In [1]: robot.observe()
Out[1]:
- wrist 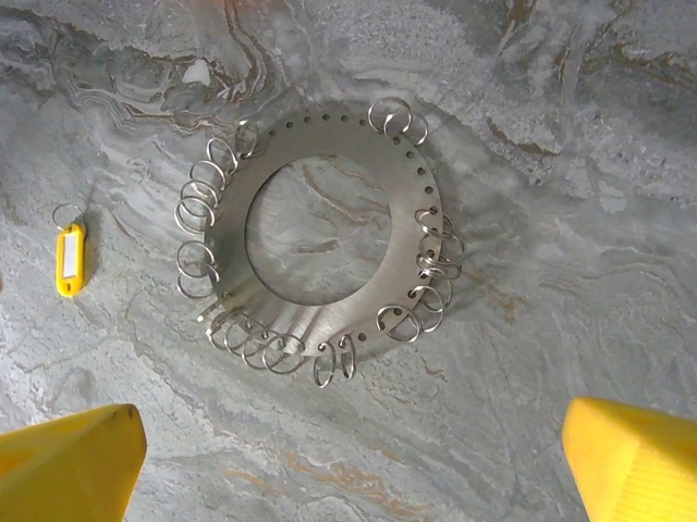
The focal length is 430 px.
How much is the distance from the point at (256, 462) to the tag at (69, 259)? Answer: 18.1 cm
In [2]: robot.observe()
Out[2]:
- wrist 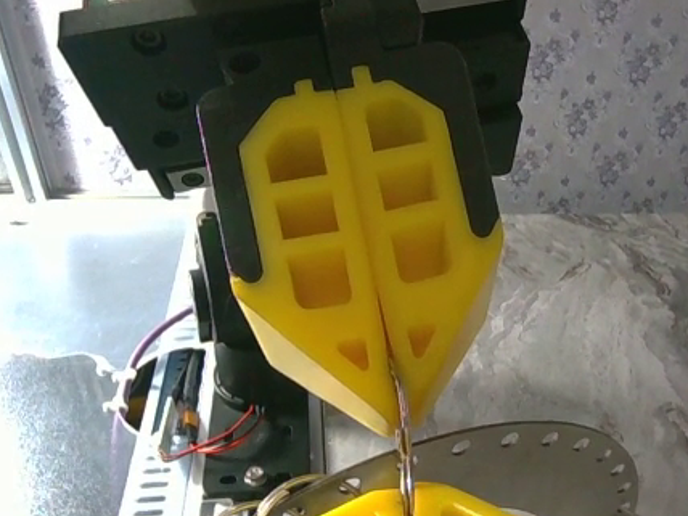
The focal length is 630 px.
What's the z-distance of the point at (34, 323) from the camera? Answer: 54.5 cm
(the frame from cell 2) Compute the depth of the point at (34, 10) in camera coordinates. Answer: 62.3 cm
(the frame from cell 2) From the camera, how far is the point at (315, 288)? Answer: 12.0 cm
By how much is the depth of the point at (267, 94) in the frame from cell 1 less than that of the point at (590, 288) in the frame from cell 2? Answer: 33.9 cm
